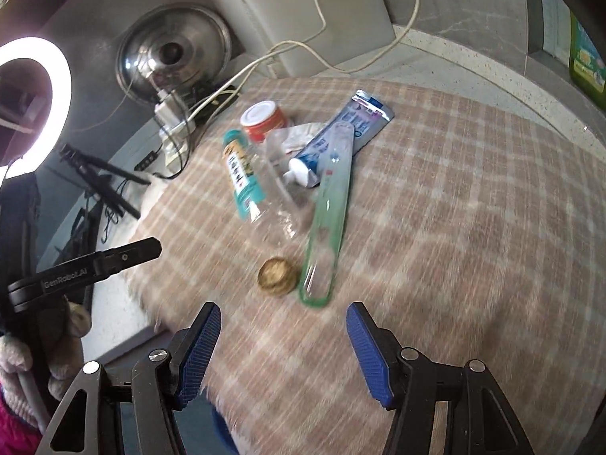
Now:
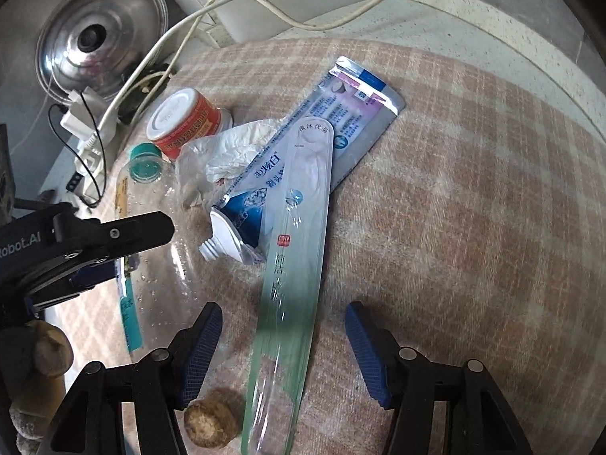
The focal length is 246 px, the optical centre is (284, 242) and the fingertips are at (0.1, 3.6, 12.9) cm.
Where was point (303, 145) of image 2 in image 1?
[338, 133]
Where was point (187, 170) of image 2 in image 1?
[269, 145]
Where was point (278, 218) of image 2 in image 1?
[326, 164]
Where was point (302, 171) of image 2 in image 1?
[338, 144]
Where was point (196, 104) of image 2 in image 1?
[276, 110]
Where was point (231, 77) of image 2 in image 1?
[289, 99]
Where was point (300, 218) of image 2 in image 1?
[337, 164]
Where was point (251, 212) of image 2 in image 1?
[311, 162]
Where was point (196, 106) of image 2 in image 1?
[276, 111]
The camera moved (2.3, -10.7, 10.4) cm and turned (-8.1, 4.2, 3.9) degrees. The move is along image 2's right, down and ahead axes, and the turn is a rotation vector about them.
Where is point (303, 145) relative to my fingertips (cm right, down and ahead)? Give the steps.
Match in image 1: (338, 133)
Lens distortion: too large to triangulate
Estimated depth ≈ 14.2 cm
Right of the camera ≈ 1.1 cm
Down from the camera ≈ -5.9 cm
Offset = (right, down, depth) − fingertips = (1.1, -5.9, 14.2) − (0.1, 3.6, 12.9) = (1.0, -9.5, 1.3) cm
Would closing now pinch that exact spot? no
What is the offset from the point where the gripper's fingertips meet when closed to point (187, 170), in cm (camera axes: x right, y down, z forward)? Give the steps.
Match in image 1: (269, 145)
Lens distortion: small
Without the rotation = (269, 145) rotated by (8.1, -4.2, -3.9) degrees = (241, 103)
Disparity in y = 103 − 170 = -67 px
Pixels from centre = 103 − 242 = -139 px
Depth = (focal length × move down − pixels from centre × move ahead) ÷ disparity = (246 × (-10.7) − (-139) × 10.4) ÷ (-67) = (-2632.2 − (-1445.6)) ÷ (-67) = -1186.6 ÷ (-67) = 17.7 cm
Right of the camera ≈ -7.6 cm
Down from the camera ≈ -5.7 cm
Offset = (right, down, depth) − fingertips = (-7.6, -5.7, 17.7) − (0.1, 3.6, 12.9) = (-7.7, -9.3, 4.8) cm
Would closing now pinch that exact spot? no
